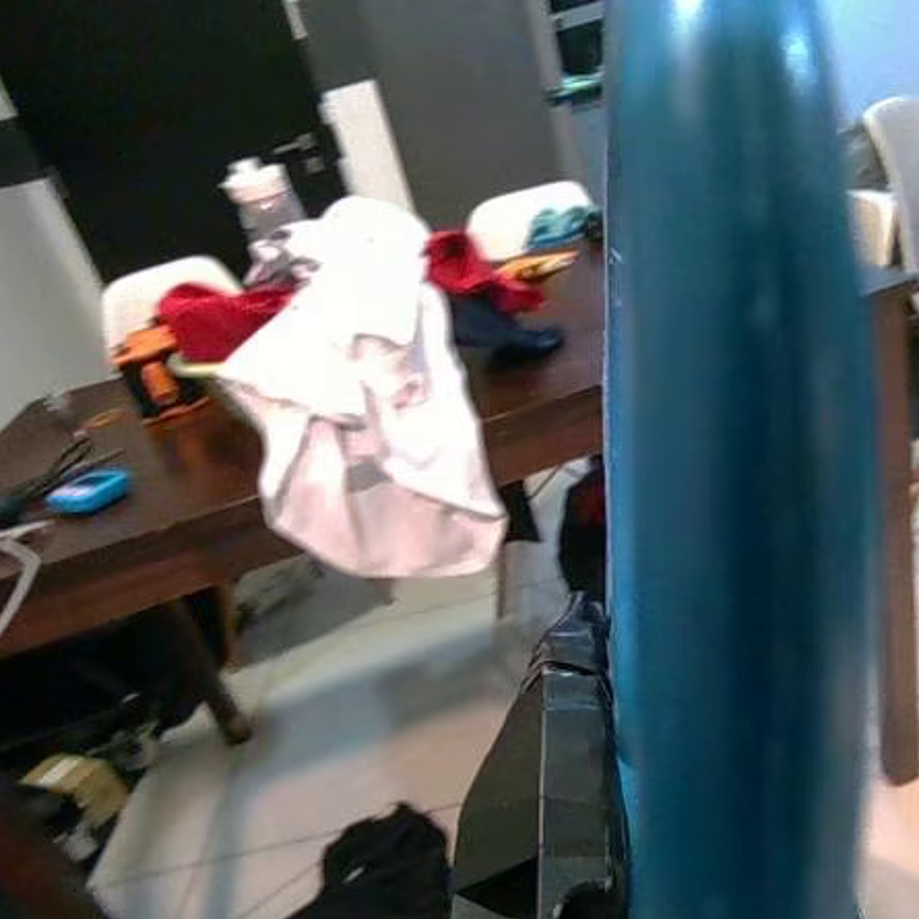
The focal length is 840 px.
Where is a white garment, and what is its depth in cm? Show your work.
Pixel: (352, 387)
Opposite edges: (256, 426), (462, 371)
Size in pixels = √((462 − 256)² + (426 − 371)²) = 213 px
Physical size ≈ 18.4 cm
Depth = focal length × physical size / size in pixels = 840 × 18.4 / 213 = 72.6 cm
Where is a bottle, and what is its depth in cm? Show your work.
Pixel: (259, 186)
Opposite edges: (237, 206), (287, 181)
Size in pixels = √((287 − 237)² + (206 − 181)²) = 56 px
Physical size ≈ 7.4 cm
Depth = focal length × physical size / size in pixels = 840 × 7.4 / 56 = 111.0 cm
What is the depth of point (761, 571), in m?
0.05
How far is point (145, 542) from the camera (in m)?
0.69
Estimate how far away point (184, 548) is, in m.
0.70
